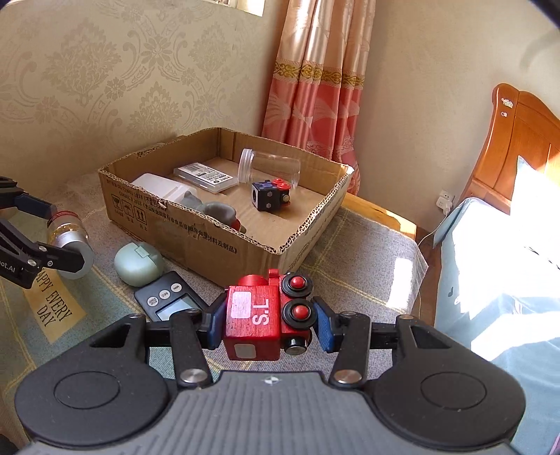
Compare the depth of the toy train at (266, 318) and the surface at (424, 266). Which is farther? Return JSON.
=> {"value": "surface at (424, 266)"}
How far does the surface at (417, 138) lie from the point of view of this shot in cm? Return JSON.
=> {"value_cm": 112.3}
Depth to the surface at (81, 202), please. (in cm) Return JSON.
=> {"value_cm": 32.4}
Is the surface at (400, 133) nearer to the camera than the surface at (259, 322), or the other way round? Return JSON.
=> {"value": "surface at (259, 322)"}
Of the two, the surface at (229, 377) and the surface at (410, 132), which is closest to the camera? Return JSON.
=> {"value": "surface at (229, 377)"}
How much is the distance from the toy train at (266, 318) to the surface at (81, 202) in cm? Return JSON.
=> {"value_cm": 37.3}
